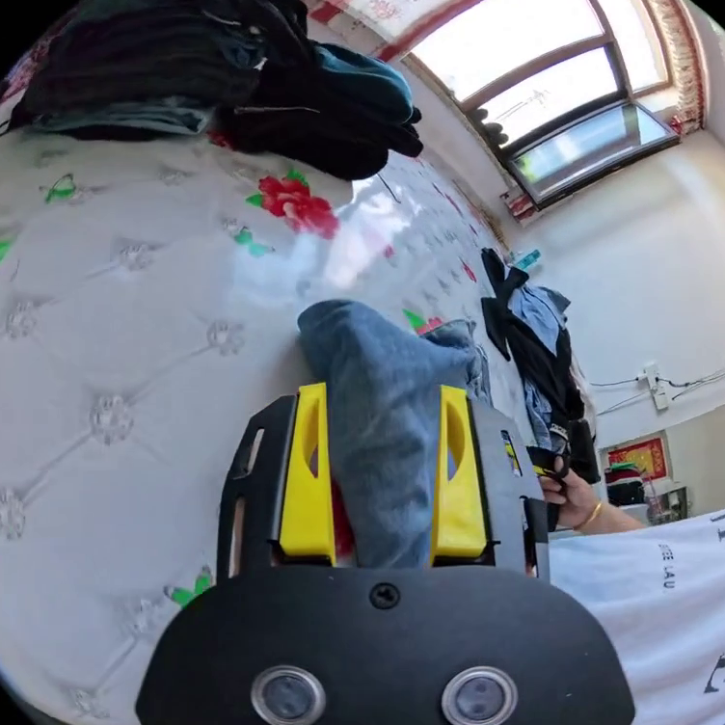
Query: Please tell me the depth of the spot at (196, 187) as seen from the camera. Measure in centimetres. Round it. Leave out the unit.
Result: 24
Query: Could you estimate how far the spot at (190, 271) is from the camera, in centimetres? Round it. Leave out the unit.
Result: 21
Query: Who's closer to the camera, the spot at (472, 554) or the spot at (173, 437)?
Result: spot at (472, 554)
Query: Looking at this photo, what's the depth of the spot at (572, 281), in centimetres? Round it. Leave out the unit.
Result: 156
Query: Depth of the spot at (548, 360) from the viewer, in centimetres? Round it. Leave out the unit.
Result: 76
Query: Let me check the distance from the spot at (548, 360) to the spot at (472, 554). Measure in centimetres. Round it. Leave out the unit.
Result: 92
